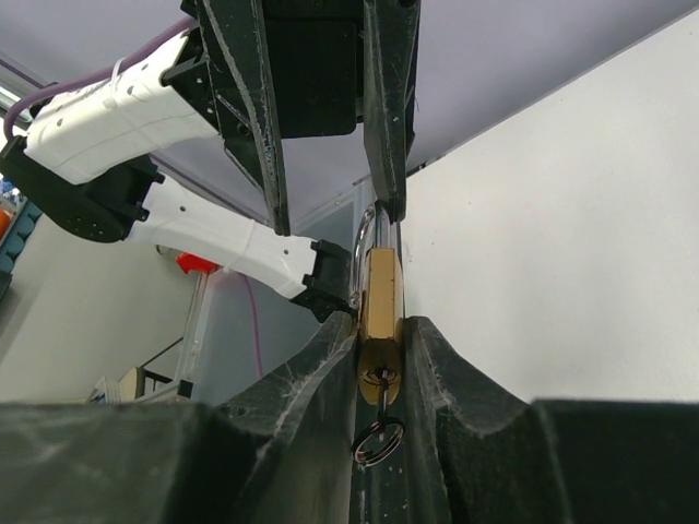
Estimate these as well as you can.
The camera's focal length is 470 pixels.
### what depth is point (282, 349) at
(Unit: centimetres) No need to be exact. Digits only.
79

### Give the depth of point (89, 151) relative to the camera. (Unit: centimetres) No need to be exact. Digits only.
40

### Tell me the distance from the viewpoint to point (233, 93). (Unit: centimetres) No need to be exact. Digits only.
20

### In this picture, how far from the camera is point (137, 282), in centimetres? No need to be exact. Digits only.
260

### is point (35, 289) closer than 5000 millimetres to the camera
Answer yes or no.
yes

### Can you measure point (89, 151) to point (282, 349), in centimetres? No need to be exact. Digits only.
46

